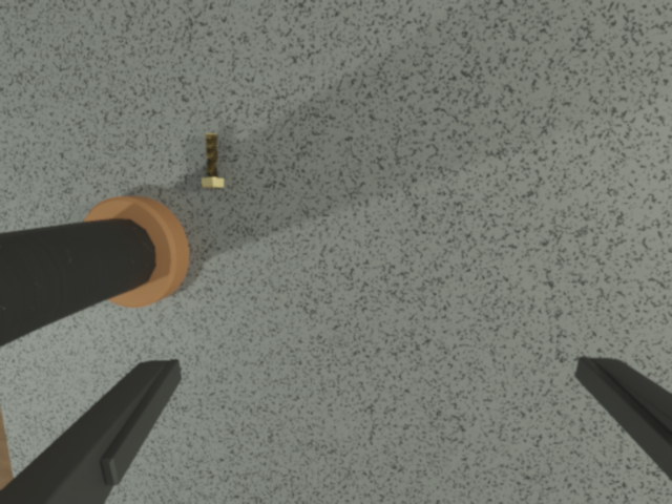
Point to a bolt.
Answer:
(211, 163)

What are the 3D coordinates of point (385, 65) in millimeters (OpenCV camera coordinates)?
(34, -126, 271)

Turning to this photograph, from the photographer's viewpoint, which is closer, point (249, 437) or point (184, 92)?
point (184, 92)

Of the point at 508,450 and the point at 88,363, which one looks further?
the point at 88,363

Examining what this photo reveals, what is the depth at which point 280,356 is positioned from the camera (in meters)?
0.322

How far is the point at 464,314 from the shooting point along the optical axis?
0.286 meters

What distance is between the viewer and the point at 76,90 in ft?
1.060

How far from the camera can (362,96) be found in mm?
277

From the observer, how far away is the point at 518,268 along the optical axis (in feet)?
0.896

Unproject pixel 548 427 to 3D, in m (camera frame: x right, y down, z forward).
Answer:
(0.152, 0.126, 0.286)

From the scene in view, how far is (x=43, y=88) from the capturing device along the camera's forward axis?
329mm

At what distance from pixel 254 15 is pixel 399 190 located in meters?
0.162

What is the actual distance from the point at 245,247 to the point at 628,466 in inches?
12.50

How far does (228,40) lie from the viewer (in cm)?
29.1

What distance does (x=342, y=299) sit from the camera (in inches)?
11.94

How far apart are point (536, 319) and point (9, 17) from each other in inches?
18.59

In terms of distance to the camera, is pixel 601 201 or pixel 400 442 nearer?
pixel 601 201

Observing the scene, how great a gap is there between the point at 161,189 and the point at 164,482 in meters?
0.268
